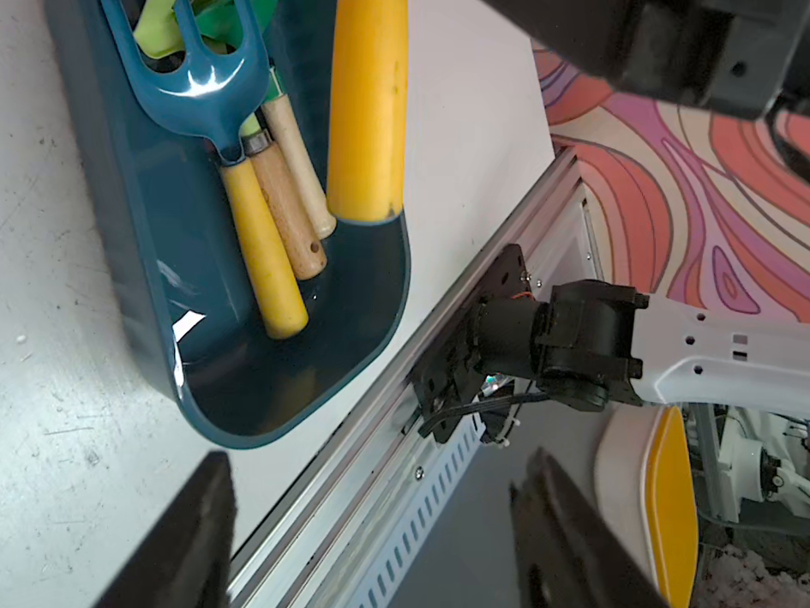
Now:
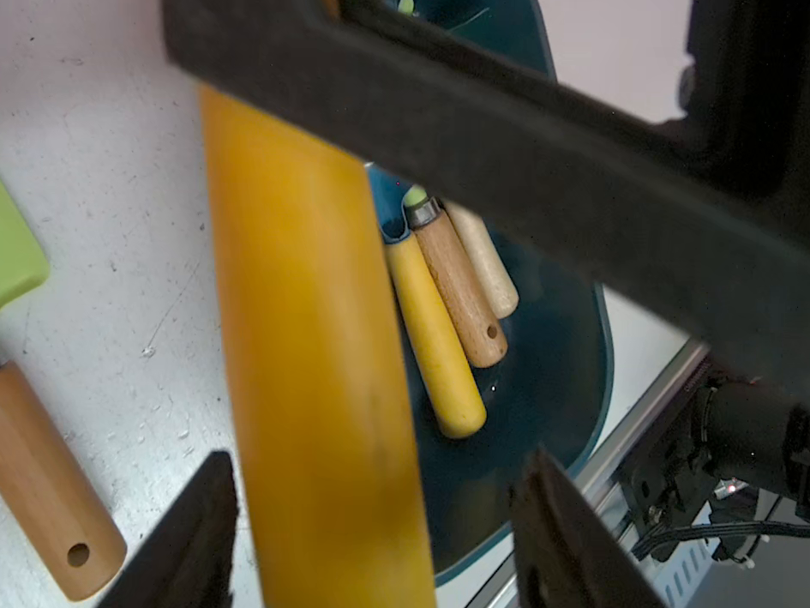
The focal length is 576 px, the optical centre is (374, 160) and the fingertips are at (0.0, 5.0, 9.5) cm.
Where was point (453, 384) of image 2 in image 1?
[281, 291]
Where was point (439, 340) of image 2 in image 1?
[269, 253]
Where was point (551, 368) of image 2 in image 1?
[359, 284]
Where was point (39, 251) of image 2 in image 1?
out of view
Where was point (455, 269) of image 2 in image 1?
[284, 192]
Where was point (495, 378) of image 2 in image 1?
[315, 288]
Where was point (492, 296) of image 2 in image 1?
[314, 218]
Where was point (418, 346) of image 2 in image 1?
[250, 258]
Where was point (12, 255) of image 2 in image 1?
out of view
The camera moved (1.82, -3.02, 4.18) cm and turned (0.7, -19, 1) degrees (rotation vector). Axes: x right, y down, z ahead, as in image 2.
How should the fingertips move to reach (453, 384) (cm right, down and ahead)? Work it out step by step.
Match in image 1: (281, 291)
Lens distortion: small
Without the rotation = (281, 291) rotated by (-0.7, 19, -1) degrees = (476, 299)
Disparity in y = 299 - 384 = -85 px
Pixels from centre = 299 - 160 = 139 px
Depth = (focal length × move down - pixels from centre × move ahead) / disparity = (576 × (-3.02) - 139 × 4.18) / (-85) = (-1739.52 - 581.02) / (-85) = -2320.54 / (-85) = 27.3 cm
Right of the camera ≈ 3.8 cm
Down from the camera ≈ 10.0 cm
From the fingertips = (right, down, depth) - fingertips = (3.8, 10.0, 27.3) - (0.0, 5.0, 9.5) = (3.8, 5.0, 17.8) cm
Between the fingers? no
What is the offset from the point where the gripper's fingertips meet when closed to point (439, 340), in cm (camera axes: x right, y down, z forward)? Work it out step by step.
Match in image 1: (269, 253)
Lens distortion: small
Without the rotation = (269, 253) rotated by (-0.7, 19, -1) degrees = (464, 260)
Disparity in y = 260 - 340 = -80 px
Pixels from centre = 260 - 160 = 100 px
Depth = (focal length × move down - pixels from centre × move ahead) / disparity = (576 × (-3.02) - 100 × 4.18) / (-80) = (-1739.52 - 418) / (-80) = -2157.52 / (-80) = 27.0 cm
Right of the camera ≈ 3.0 cm
Down from the camera ≈ 7.9 cm
From the fingertips = (right, down, depth) - fingertips = (3.0, 7.9, 27.0) - (0.0, 5.0, 9.5) = (3.0, 2.9, 17.5) cm
Between the fingers? no
